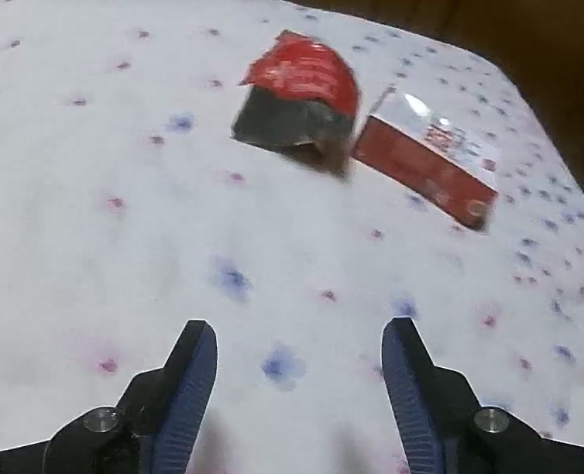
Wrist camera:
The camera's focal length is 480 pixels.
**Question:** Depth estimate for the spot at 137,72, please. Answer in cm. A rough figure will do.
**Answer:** Approximately 26 cm.

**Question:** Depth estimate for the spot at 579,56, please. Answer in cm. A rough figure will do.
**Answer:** Approximately 62 cm.

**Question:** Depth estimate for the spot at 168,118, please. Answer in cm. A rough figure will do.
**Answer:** Approximately 24 cm.

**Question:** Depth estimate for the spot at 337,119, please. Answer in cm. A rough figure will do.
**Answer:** Approximately 23 cm.

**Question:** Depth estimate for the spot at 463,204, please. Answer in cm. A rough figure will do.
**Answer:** Approximately 26 cm.

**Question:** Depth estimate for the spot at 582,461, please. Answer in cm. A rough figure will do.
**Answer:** Approximately 7 cm.

